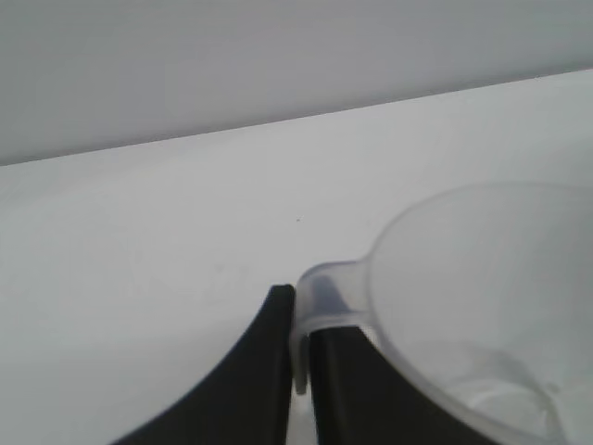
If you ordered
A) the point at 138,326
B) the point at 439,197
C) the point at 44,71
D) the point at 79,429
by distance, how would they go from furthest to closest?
the point at 44,71 > the point at 439,197 > the point at 138,326 > the point at 79,429

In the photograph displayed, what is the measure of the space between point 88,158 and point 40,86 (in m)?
0.05

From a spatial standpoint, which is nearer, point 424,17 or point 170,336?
point 170,336

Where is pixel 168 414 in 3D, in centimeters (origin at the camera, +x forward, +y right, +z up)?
(6.7, -1.9, -2.9)

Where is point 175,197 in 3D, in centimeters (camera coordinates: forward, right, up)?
(27.7, -7.3, 0.8)

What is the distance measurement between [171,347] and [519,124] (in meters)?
0.23

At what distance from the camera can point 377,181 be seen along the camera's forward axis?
0.26 metres

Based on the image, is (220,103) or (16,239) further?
(220,103)

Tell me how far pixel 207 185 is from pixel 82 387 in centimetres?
13.2

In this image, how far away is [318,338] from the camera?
0.10 metres

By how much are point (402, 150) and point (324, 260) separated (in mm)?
101

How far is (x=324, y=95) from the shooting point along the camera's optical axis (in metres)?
0.33

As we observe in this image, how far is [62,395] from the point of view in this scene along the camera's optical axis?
0.589 feet

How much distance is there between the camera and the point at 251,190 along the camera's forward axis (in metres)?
0.27

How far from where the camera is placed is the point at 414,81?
0.33 metres

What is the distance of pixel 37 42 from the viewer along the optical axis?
11.27 inches

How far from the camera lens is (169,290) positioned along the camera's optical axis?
0.22 m

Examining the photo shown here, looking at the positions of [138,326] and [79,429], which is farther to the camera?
[138,326]

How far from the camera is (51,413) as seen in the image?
0.571 feet

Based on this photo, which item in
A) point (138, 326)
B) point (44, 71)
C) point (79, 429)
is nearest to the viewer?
point (79, 429)

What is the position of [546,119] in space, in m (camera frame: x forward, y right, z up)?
(0.292, 0.147, 0.055)

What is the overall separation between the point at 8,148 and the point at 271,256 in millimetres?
222
